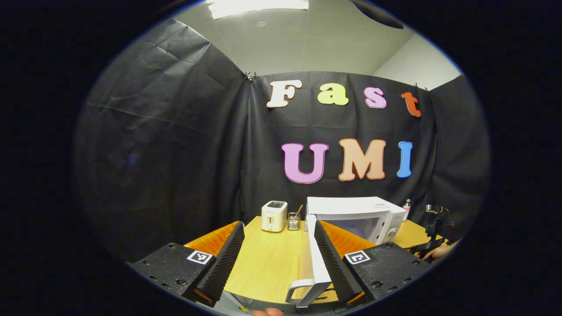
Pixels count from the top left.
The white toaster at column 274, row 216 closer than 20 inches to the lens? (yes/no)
no

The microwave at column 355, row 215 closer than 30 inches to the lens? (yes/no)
yes

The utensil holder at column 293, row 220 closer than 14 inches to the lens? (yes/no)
no

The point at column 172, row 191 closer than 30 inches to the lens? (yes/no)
yes

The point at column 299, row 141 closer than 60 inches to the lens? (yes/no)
yes

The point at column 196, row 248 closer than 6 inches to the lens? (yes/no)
yes

